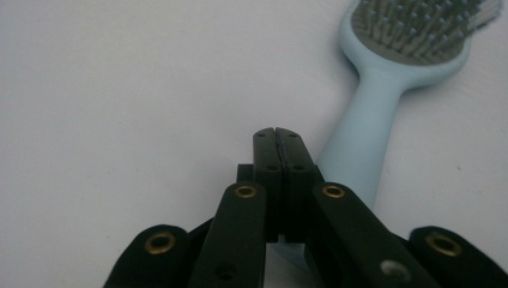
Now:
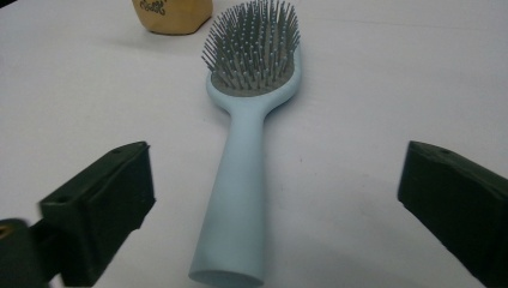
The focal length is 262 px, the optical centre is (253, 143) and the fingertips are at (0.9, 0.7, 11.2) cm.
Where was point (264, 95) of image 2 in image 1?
[414, 67]
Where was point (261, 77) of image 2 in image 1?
[419, 41]
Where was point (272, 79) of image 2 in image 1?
[432, 51]
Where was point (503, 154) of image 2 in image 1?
out of view
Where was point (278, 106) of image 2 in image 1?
[422, 87]
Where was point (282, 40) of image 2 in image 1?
[462, 14]
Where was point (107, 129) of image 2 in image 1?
[208, 52]
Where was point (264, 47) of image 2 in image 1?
[437, 5]
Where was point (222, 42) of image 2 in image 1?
out of view
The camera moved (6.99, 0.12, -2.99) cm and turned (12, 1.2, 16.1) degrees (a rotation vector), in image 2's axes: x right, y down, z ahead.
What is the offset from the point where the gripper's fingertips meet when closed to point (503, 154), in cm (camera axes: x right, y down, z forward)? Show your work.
In image 1: out of view, so can't triangulate
Estimated depth ≈ 13.9 cm
Right of the camera = (x - centre x) · depth / focal length = (503 - 253) · 13.9 / 262 = 13.3 cm
Down from the camera = (y - centre y) · depth / focal length = (154 - 143) · 13.9 / 262 = 0.6 cm
Offset = (right, down, depth) - fingertips = (13.3, 0.6, 13.9) - (0.9, 0.7, 11.2) = (12.4, -0.1, 2.7) cm
Between the fingers? no
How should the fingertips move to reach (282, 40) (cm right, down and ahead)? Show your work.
In image 1: (462, 14)
Lens distortion: small
Corrected for the turn = (462, 14) rotated by (-12, -1.2, -16.1) degrees = (403, 32)
Disparity in x = 403 - 282 = 121 px
Pixels from centre = 403 - 253 = 150 px
Depth = (focal length · move right - pixels from centre · move ahead) / disparity = (262 · 6.99 - 150 · (-2.99)) / 121 = (1831.38 - (-448.5)) / 121 = 2279.88 / 121 = 18.8 cm
Right of the camera = (x - centre x) · depth / focal length = (282 - 253) · 18.8 / 262 = 2.1 cm
Down from the camera = (y - centre y) · depth / focal length = (40 - 143) · 18.8 / 262 = -7.4 cm
Offset = (right, down, depth) - fingertips = (2.1, -7.4, 18.8) - (0.9, 0.7, 11.2) = (1.2, -8.1, 7.6) cm
Between the fingers? no
